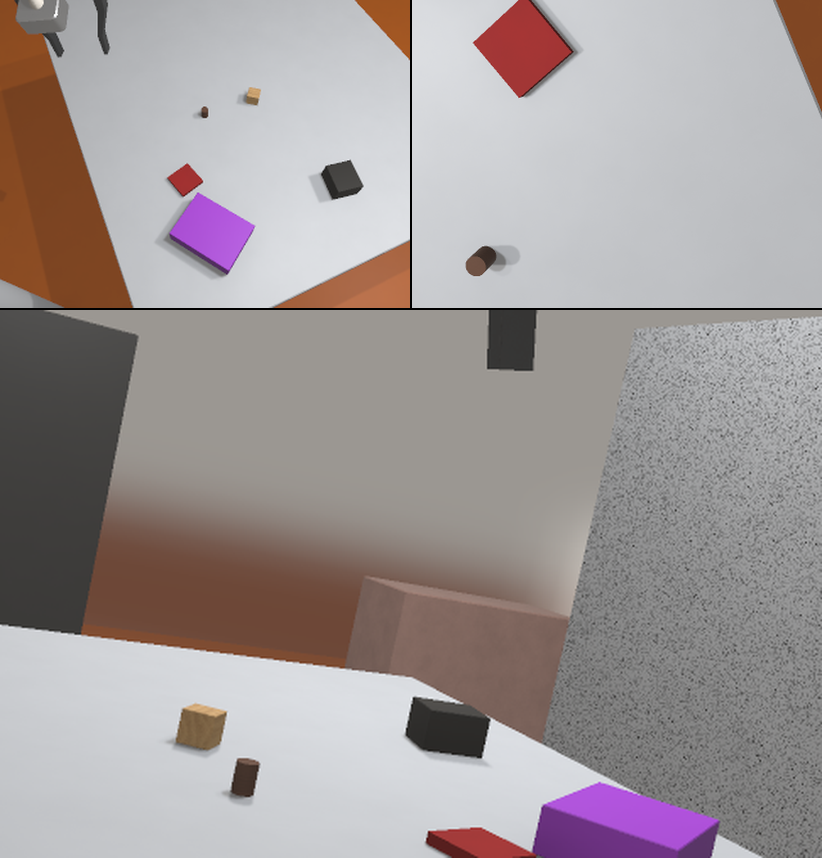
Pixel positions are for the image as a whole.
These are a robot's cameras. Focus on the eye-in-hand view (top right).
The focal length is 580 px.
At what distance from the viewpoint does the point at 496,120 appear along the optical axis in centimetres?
43.3

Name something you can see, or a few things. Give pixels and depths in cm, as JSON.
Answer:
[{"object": "tile", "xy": [522, 46], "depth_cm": 41.0}, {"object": "cap", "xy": [480, 261], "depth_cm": 43.2}]

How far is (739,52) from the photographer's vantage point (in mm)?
396

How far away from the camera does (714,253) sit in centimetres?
42.6

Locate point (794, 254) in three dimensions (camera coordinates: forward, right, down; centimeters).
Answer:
(41.7, 13.0, 7.3)

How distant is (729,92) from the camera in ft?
1.32

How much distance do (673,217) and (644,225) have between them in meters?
0.02

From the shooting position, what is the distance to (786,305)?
42.6 centimetres

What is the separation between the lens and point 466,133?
43.9 cm

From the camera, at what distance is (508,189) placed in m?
0.44

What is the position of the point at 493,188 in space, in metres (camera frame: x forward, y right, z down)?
(0.444, -0.094, 0.026)

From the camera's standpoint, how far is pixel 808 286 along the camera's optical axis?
420mm
